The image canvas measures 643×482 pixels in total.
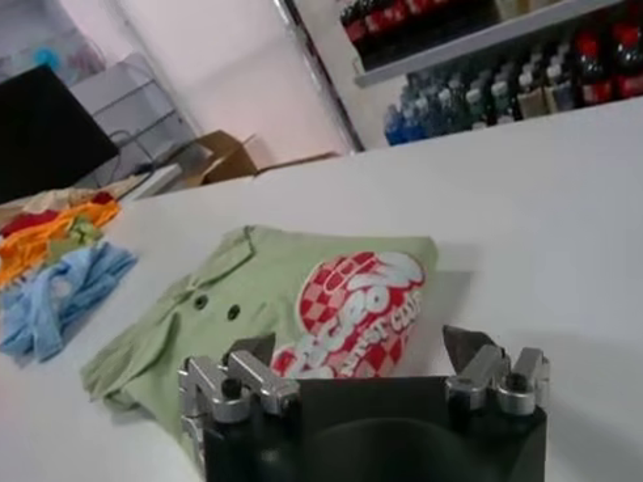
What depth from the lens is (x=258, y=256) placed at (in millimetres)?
470

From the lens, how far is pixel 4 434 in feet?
1.564

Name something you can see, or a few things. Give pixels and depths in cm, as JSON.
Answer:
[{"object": "crumpled light blue cloth", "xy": [55, 295], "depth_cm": 62.5}]

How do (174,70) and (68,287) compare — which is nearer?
(68,287)

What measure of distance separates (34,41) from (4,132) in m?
2.138

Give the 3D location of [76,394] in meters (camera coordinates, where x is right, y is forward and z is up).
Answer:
(-0.253, 0.462, -0.159)

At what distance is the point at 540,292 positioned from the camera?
253 mm

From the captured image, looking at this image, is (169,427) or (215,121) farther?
(215,121)

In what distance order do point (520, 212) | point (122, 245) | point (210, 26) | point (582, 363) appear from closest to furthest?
1. point (582, 363)
2. point (520, 212)
3. point (122, 245)
4. point (210, 26)

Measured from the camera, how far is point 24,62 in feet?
9.151

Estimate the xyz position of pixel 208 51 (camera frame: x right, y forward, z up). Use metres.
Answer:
(-0.624, 2.469, 1.053)

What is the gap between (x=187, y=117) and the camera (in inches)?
118.06

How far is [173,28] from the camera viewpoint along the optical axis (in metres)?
2.504

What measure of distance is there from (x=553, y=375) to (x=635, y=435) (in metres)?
0.044

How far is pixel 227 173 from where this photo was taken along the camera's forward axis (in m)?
2.746

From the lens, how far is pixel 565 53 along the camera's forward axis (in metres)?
1.048

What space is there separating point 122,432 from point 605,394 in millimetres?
356

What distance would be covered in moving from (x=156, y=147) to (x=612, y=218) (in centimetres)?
311.1
